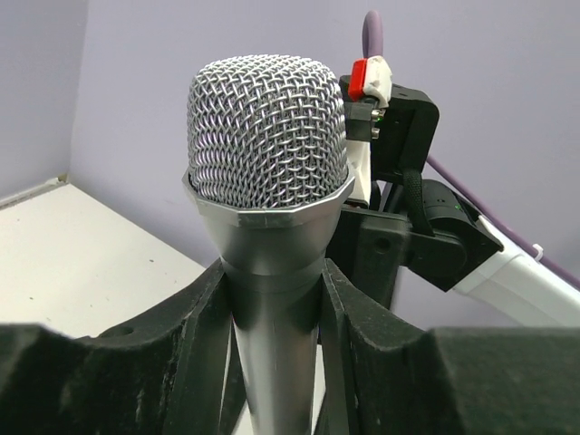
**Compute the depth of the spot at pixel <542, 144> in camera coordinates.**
About 0.533 metres

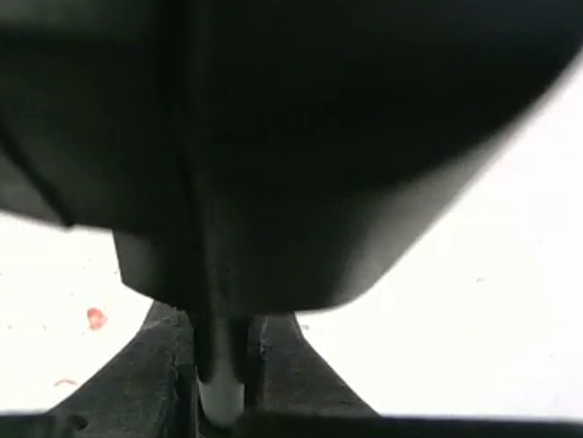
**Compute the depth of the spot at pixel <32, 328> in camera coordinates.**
About 0.351 metres

